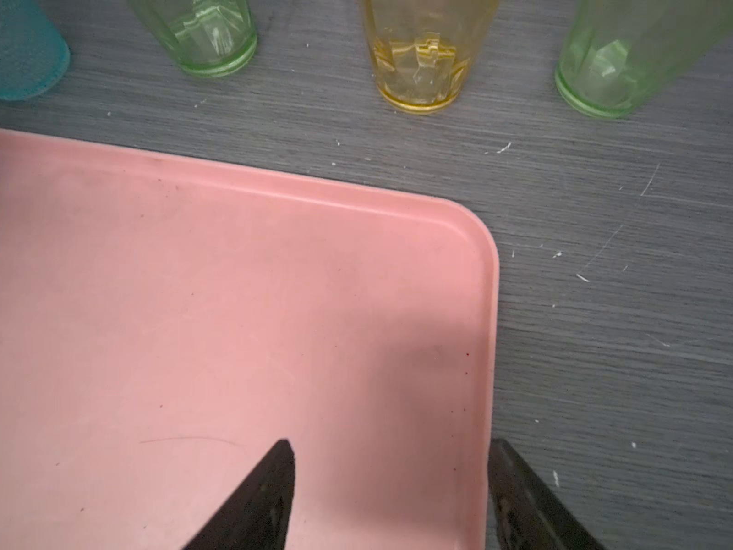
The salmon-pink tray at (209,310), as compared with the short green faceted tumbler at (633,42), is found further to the left in the image.
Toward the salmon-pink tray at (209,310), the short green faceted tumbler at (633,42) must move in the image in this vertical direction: down.
